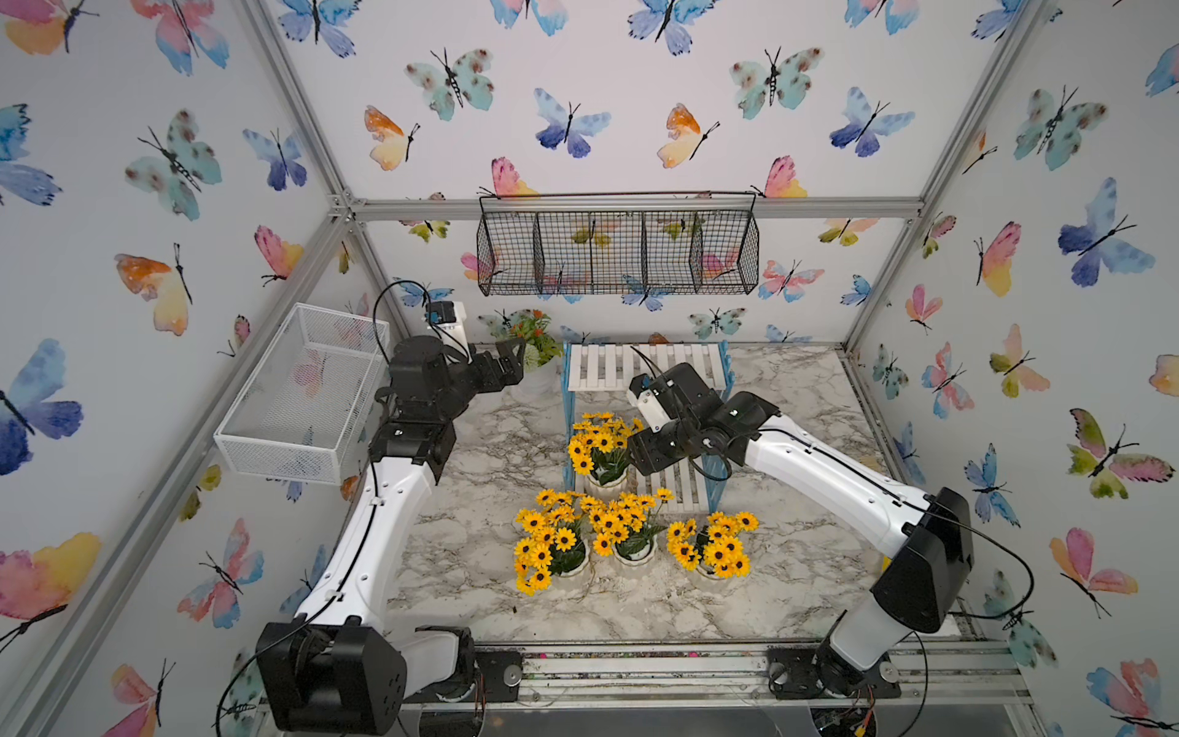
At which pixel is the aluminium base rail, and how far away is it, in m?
(650, 673), 0.763 m
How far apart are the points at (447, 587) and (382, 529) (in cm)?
45.2
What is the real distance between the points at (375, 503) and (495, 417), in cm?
61.6
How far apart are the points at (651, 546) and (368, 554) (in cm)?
50.4
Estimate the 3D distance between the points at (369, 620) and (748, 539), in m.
0.701
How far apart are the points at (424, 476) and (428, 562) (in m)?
0.444
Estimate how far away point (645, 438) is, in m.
0.704
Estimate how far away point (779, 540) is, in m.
0.902
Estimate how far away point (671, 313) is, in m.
1.207
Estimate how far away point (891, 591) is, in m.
0.471
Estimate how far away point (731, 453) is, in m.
0.564
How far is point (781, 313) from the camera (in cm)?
118.2
